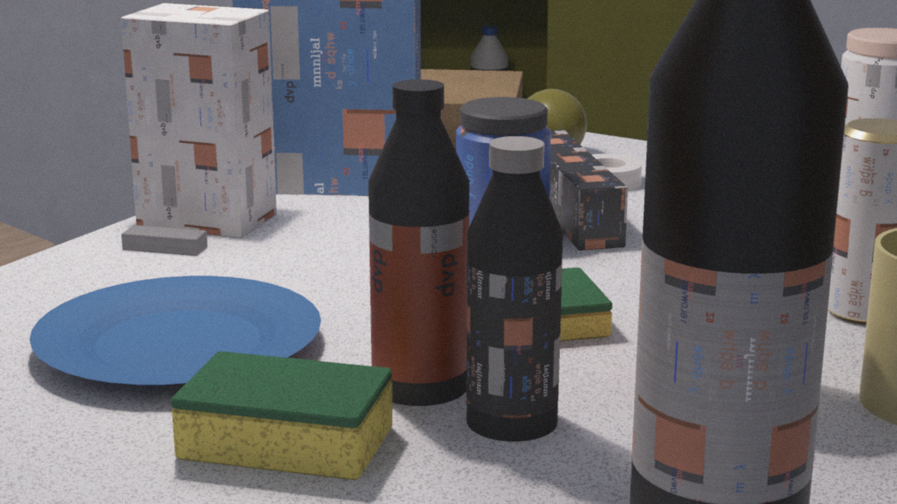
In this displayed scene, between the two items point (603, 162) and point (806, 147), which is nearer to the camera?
point (806, 147)

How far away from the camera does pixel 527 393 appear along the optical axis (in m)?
0.821

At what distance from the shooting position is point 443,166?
0.837 m

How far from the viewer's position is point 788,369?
0.663m

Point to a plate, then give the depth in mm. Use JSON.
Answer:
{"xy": [171, 327], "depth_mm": 980}

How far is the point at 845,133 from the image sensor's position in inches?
38.17

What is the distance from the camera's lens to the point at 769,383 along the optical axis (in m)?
0.662

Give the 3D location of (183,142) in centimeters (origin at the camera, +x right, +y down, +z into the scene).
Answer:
(-21.0, -8.7, 115.6)

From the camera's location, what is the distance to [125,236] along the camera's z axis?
1136 mm

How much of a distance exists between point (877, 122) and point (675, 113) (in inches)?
15.55

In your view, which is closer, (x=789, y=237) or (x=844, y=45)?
(x=789, y=237)

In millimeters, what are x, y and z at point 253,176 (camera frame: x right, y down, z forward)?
(-157, -61, 1176)

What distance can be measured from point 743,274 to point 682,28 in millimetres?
113

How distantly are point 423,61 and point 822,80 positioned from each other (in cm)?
224.0

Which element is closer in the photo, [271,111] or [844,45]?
[271,111]

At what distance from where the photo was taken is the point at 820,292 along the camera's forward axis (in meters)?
0.663

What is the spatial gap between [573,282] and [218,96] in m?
0.327

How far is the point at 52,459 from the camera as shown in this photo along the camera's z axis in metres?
0.809
